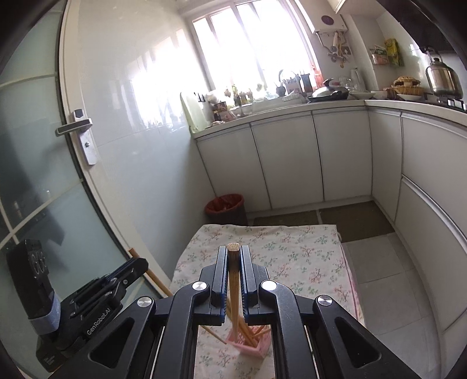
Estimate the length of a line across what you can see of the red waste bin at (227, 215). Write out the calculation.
Physical span ≈ 25.3 cm
Edges: (204, 209), (245, 209)
Span in pixels = 245 - 204 = 41 px
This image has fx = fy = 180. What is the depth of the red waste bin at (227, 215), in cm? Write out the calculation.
Depth = focal length × physical span / span in pixels = 180 × 25.3 / 41 = 111.1 cm
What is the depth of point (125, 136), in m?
0.59
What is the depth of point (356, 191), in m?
1.07
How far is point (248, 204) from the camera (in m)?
1.32
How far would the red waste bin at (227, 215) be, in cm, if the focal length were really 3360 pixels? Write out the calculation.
Depth = focal length × physical span / span in pixels = 3360 × 25.3 / 41 = 2073.4 cm
